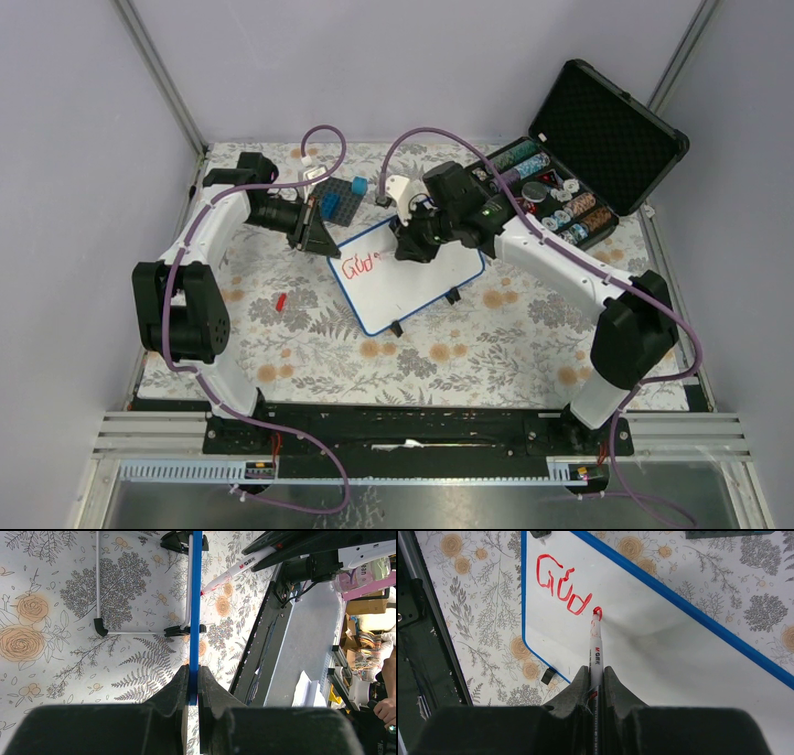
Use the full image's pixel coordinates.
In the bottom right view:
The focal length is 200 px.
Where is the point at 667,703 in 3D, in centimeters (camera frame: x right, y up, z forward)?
(7.0, -5.8, 20.3)

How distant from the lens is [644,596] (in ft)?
0.48

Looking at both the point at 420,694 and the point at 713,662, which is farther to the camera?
the point at 420,694

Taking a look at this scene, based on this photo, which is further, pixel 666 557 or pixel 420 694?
pixel 420 694

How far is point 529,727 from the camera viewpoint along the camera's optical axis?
0.03 m

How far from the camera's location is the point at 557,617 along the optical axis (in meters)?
0.22

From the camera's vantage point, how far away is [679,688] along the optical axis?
182mm

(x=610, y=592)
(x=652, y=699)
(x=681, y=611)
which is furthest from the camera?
(x=652, y=699)

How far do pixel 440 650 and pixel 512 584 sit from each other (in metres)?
0.17

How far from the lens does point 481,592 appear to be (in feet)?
1.11

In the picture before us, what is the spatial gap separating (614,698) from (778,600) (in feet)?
1.18

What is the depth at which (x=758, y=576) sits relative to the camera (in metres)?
0.31

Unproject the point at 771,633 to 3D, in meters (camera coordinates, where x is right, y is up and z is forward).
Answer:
(0.267, 0.019, 0.307)

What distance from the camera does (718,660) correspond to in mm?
145

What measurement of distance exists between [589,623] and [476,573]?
0.870ft

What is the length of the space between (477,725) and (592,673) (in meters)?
0.09

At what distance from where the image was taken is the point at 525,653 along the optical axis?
0.34 m
